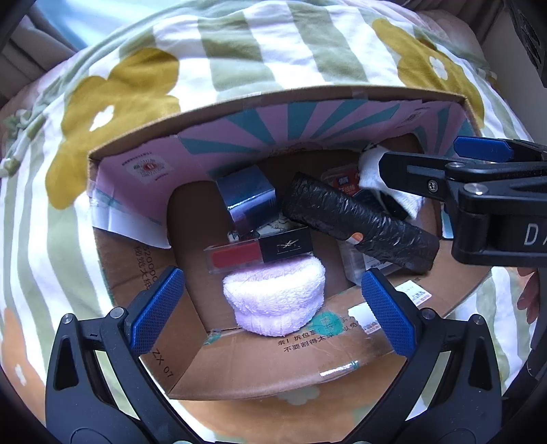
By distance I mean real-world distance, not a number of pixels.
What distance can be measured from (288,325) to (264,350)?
0.093ft

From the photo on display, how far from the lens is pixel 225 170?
7.23 inches

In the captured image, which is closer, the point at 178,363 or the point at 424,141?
the point at 178,363

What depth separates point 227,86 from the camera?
7.87 inches

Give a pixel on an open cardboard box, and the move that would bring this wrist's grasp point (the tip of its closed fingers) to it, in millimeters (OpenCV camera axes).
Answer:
(239, 372), offset (-24, 75, -15)

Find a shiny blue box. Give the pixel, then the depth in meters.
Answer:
[248,194], 0.158 meters

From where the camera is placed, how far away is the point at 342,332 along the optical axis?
0.13 metres

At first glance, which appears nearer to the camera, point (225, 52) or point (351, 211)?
point (351, 211)

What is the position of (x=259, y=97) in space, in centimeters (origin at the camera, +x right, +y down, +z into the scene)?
(-0.9, -6.6, 10.6)

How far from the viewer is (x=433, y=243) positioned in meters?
0.14

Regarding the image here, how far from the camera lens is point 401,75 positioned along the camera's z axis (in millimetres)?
228

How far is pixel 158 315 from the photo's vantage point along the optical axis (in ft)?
0.26

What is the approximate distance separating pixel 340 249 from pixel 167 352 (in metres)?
0.17

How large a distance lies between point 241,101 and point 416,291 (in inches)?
7.25

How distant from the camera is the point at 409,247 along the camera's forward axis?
0.480 feet

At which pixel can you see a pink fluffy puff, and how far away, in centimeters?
(275, 300), 14.0 centimeters

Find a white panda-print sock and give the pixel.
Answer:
[371,170]

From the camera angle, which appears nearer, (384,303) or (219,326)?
(384,303)

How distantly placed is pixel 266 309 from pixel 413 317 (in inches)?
4.06

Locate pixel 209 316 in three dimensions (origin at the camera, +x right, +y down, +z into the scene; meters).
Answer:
(-0.066, 0.101, 0.186)

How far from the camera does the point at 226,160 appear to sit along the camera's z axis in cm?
16.6
